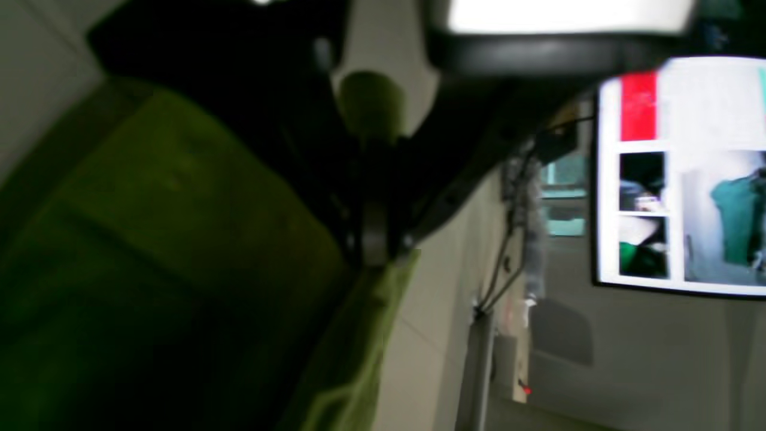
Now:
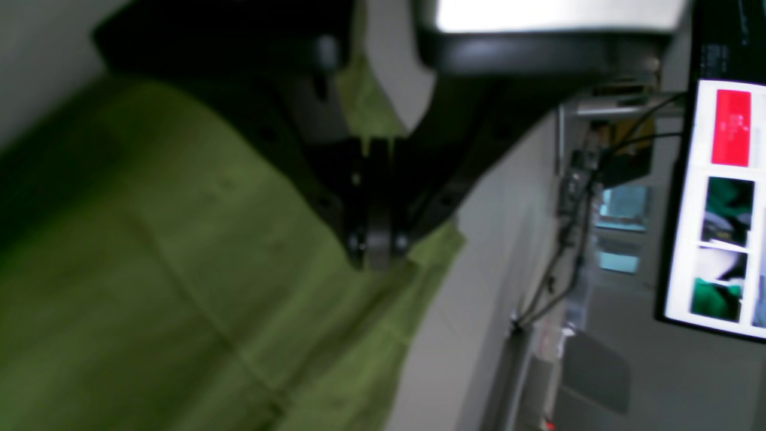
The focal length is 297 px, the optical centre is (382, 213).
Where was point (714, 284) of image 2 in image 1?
[638, 246]
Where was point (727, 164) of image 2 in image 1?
[637, 140]
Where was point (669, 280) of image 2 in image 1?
[598, 248]
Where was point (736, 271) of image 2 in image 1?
[659, 233]
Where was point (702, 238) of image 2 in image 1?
[621, 208]
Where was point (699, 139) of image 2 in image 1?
[607, 121]
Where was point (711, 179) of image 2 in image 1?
[622, 156]
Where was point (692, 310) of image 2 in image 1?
[621, 272]
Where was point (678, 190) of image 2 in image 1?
[593, 169]
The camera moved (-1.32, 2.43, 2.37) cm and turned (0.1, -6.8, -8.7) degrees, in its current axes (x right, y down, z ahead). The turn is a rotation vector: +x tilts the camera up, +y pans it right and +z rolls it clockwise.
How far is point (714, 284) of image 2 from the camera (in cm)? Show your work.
Same point in image 1: (638, 246)
Lens distortion: too large to triangulate
Depth by eye ≈ 53.3 cm
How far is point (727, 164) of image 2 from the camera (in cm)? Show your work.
Same point in image 1: (637, 140)
Lens distortion: too large to triangulate
Depth by eye ≈ 52.6 cm
